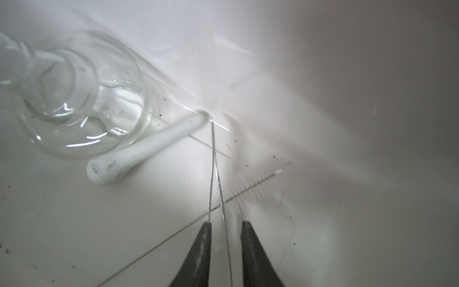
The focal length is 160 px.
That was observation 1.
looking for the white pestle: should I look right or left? left
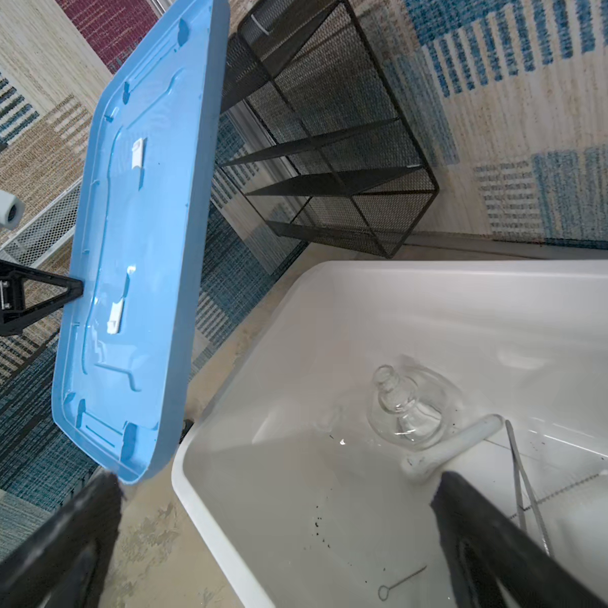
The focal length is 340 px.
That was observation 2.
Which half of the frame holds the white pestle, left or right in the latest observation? right
